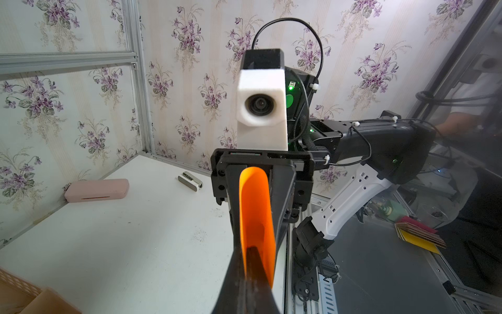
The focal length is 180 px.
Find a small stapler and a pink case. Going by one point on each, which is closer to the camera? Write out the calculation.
Small stapler: pixel (190, 180), depth: about 70.5 cm
Pink case: pixel (96, 190), depth: about 58.4 cm
Depths: 58.4 < 70.5
Closer: pink case
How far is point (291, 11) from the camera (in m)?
0.557
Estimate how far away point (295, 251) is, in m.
0.550
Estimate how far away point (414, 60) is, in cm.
52.9
